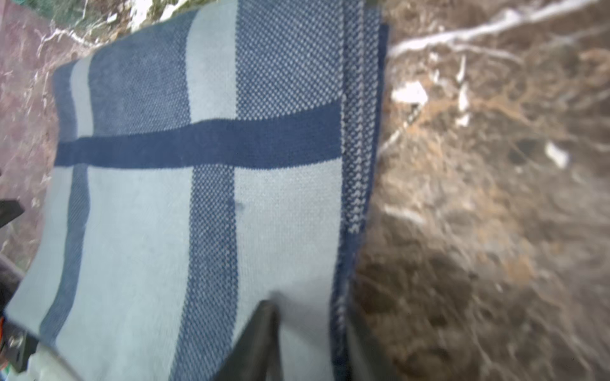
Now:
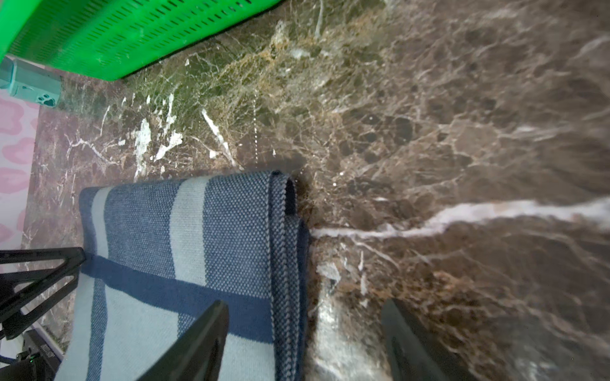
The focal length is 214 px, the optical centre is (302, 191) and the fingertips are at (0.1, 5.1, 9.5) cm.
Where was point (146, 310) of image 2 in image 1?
[146, 178]
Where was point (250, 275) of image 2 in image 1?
[308, 81]
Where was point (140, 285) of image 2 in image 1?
[138, 150]
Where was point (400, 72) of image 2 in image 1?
out of view
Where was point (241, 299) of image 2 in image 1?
[291, 120]
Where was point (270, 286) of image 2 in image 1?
[341, 82]
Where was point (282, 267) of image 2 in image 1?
[358, 60]
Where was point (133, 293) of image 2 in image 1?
[128, 163]
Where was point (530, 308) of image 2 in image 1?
out of view
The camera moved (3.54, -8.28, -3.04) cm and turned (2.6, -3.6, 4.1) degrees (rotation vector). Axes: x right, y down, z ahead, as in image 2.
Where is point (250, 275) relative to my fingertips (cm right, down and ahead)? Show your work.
Match in image 1: (308, 81)
Lens distortion: small
Without the rotation = (308, 81) rotated by (-2.6, 3.6, -4.1) degrees = (314, 92)
Parallax in y = 92 - 275 = -183 px
Pixels from centre = 92 - 191 = -99 px
Depth = (focal length × move down - pixels from centre × move ahead) / parallax = (214 × (-8.28) - (-99) × (-3.04)) / (-183) = (-1771.92 - 300.96) / (-183) = -2072.88 / (-183) = 11.3 cm
Right of the camera ≈ -2.8 cm
Down from the camera ≈ 4.2 cm
Offset = (right, down, depth) - fingertips = (-2.8, 4.2, 11.3) - (0.1, 5.1, 9.5) = (-2.9, -0.9, 1.8) cm
Between the fingers? no
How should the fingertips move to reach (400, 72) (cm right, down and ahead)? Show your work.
Match in image 1: out of view, so can't triangulate
Depth by eye ≈ 11.3 cm
Right of the camera ≈ 5.2 cm
Down from the camera ≈ -5.9 cm
Offset = (right, down, depth) - fingertips = (5.2, -5.9, 11.3) - (0.1, 5.1, 9.5) = (5.1, -11.0, 1.8) cm
Between the fingers? no
